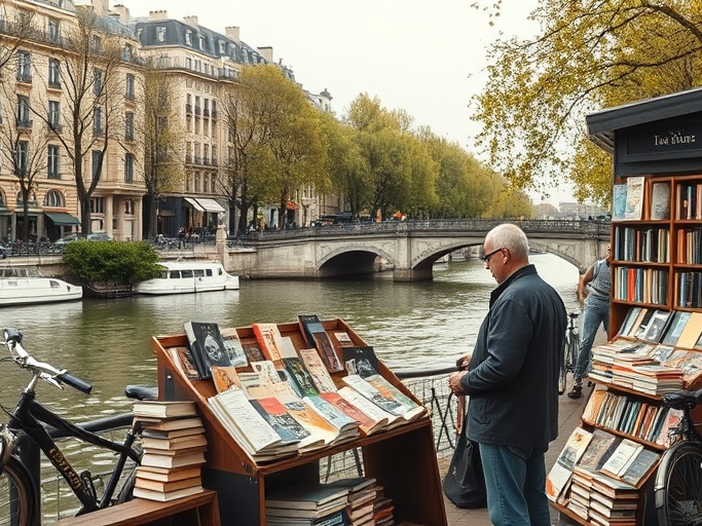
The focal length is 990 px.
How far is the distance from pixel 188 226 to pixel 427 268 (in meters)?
19.6

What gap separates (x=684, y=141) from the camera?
6.73m

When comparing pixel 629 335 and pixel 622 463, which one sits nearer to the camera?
pixel 622 463

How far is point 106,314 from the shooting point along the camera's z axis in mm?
33510

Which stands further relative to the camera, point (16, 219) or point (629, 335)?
point (16, 219)

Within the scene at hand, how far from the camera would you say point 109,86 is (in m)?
48.7

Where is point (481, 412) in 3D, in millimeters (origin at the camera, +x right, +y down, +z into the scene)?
(610, 699, 4638)

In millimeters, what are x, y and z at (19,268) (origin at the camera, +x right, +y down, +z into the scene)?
(-12396, 211, 37030)

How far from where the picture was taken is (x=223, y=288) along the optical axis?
149 feet

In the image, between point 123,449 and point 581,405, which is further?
point 581,405

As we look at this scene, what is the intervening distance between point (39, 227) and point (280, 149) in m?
14.1

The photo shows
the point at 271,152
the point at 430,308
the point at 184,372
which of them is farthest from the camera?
the point at 271,152

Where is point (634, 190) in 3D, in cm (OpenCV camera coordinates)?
(203, -52, 710)

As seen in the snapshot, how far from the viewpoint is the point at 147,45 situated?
7009 centimetres

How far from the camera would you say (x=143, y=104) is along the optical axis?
182ft

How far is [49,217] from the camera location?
5277 cm

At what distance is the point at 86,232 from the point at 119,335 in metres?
19.1

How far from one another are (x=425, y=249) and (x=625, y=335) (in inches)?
1856

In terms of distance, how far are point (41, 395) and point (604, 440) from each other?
1400 cm

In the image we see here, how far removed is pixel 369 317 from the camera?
1291 inches

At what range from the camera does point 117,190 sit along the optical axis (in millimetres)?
58308

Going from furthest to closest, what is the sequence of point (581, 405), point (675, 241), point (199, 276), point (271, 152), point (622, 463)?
point (271, 152) → point (199, 276) → point (581, 405) → point (675, 241) → point (622, 463)

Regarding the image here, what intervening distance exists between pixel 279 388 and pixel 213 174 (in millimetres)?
67908
